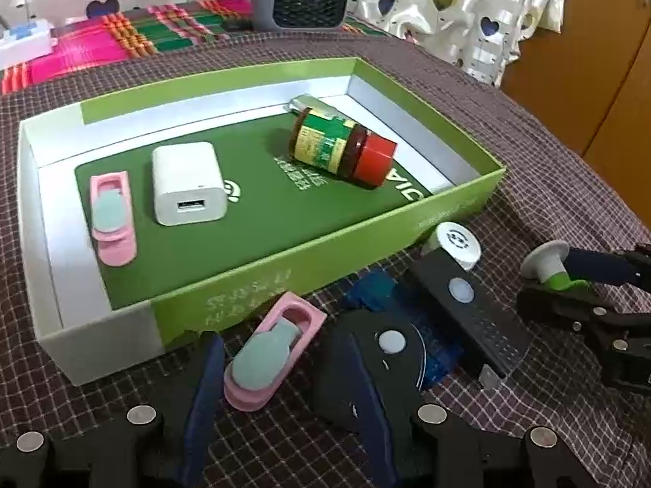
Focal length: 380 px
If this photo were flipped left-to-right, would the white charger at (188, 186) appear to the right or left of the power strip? Left.
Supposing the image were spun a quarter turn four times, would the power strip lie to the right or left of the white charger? Left.
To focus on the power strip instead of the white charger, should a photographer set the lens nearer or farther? Farther.
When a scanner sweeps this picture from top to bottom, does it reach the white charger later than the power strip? Yes.
